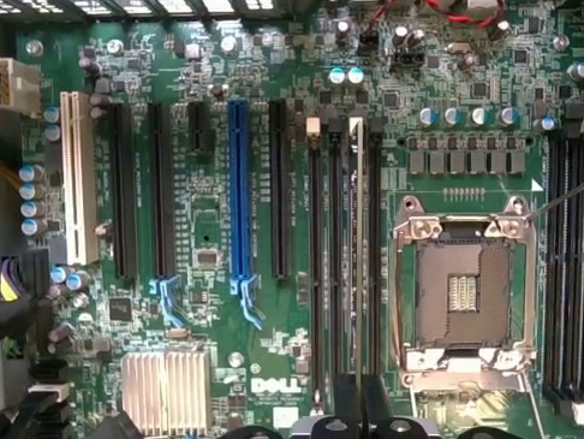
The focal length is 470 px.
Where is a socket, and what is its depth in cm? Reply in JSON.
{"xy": [463, 286], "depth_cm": 25.1}
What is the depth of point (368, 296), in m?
0.252
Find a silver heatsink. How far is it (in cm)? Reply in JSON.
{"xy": [167, 387], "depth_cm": 24.6}
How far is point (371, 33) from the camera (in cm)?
22.3
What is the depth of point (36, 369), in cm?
24.8
